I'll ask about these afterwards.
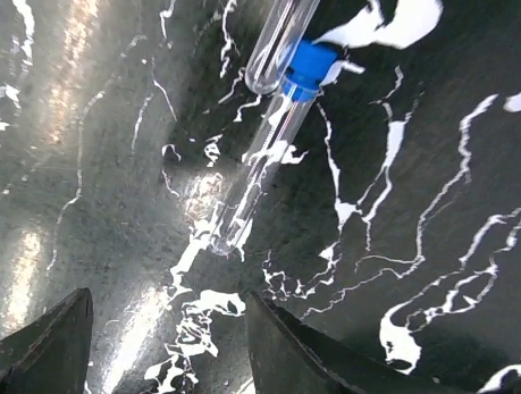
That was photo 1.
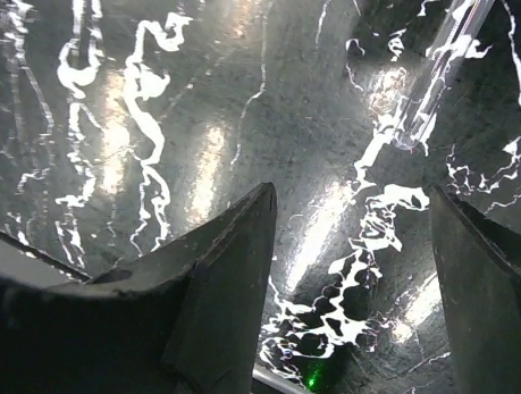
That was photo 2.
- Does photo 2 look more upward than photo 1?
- no
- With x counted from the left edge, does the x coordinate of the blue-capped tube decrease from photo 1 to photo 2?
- no
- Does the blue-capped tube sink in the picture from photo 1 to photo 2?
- no
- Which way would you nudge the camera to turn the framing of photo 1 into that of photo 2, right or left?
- left
